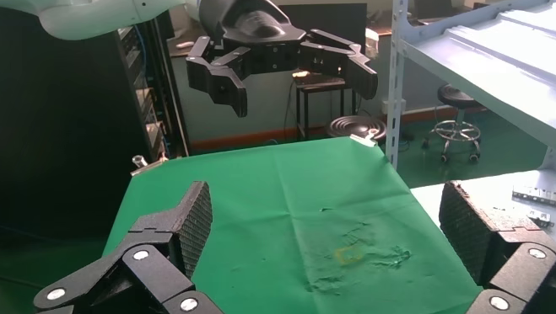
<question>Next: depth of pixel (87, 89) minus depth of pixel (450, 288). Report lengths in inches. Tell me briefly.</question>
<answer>By about 46.6 inches.</answer>
